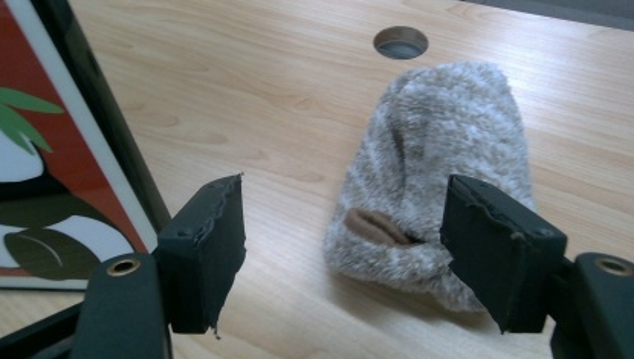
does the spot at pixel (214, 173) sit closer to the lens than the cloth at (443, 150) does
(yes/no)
No
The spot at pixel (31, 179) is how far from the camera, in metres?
0.146
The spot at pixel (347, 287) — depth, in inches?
7.5
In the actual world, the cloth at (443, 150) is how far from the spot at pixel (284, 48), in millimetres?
211
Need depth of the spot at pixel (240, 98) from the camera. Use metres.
0.281
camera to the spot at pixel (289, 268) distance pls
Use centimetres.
19.9
